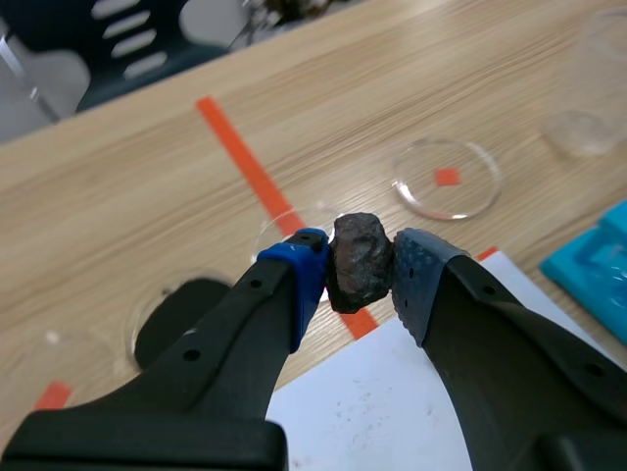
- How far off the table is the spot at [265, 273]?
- It's 16.7 centimetres up.
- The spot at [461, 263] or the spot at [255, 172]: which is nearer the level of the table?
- The spot at [255, 172] is lower.
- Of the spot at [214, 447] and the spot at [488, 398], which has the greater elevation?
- It's the spot at [214, 447].
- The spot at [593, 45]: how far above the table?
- Its height is 9.2 centimetres.
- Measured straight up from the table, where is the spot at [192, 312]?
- Its height is 0.0 centimetres.
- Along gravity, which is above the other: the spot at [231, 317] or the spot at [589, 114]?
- The spot at [231, 317] is higher.
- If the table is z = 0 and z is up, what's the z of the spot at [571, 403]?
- Its height is 18.7 centimetres.
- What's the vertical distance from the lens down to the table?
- The camera is at 26.2 centimetres.
